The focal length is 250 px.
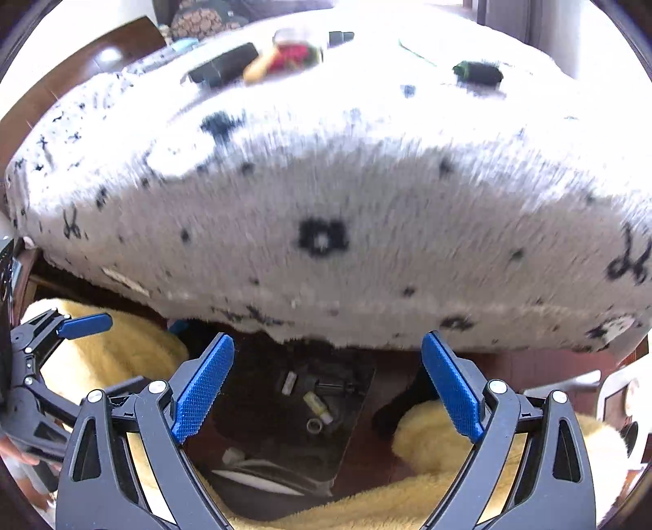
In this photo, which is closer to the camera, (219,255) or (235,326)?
(219,255)

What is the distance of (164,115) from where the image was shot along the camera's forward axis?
0.692 feet

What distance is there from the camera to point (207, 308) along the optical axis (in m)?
0.261

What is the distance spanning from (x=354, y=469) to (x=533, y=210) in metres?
0.522

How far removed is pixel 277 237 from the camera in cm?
14.3

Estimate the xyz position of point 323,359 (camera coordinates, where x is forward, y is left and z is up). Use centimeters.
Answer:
(51.8, 0.2, -19.8)

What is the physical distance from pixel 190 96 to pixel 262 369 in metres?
0.537

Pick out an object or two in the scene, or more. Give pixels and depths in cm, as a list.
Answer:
- tube [318, 406]: 46.1 cm

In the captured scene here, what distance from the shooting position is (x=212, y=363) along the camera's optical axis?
0.293 feet

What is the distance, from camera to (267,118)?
0.141m

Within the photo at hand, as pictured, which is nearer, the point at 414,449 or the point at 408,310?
the point at 408,310

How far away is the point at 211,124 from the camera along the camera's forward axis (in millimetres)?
154

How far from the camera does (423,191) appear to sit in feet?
0.369

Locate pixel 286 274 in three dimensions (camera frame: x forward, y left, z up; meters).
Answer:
(0.161, 0.025, -0.004)

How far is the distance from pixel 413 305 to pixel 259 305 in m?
0.126

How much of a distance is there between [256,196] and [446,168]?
10.4 centimetres

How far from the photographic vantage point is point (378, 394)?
463 mm

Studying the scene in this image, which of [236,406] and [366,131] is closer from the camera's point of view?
[366,131]
